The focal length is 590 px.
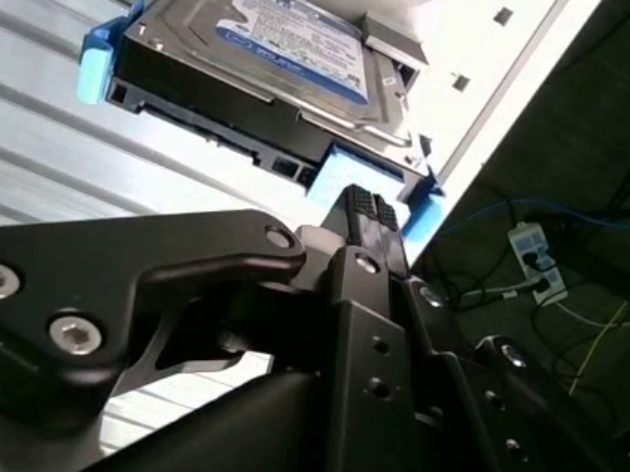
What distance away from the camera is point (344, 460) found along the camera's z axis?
68 mm

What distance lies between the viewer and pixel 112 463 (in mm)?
64

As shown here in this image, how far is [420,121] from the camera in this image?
13.59 inches

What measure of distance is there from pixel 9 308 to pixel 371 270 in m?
0.075

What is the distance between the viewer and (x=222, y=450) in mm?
71

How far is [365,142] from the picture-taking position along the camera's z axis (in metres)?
0.188

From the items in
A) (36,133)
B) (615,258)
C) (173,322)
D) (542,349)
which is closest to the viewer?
(173,322)

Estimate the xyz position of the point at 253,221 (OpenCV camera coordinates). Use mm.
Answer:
(-12, -3, 119)

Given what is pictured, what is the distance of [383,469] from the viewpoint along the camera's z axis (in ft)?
0.227

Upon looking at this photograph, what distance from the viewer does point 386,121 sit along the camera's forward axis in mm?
209

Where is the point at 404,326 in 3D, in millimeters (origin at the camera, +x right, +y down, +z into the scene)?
(18, 19, 120)

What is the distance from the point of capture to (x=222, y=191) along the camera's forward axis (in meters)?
0.372

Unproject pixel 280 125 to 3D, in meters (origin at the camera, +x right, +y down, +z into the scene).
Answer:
(-0.010, -0.034, 0.183)

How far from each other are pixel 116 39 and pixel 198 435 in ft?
0.457

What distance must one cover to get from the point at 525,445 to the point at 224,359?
0.053 meters

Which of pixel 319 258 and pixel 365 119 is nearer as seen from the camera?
pixel 319 258

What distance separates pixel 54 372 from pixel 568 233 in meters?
1.405

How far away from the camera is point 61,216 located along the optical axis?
383 millimetres

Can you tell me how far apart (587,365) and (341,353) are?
1.653 m

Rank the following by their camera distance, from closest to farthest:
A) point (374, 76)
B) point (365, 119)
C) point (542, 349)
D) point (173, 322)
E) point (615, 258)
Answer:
1. point (173, 322)
2. point (365, 119)
3. point (374, 76)
4. point (615, 258)
5. point (542, 349)

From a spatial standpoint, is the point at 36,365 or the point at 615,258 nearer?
the point at 36,365

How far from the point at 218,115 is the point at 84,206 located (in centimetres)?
23.0

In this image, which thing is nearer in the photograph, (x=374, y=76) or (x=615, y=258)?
(x=374, y=76)
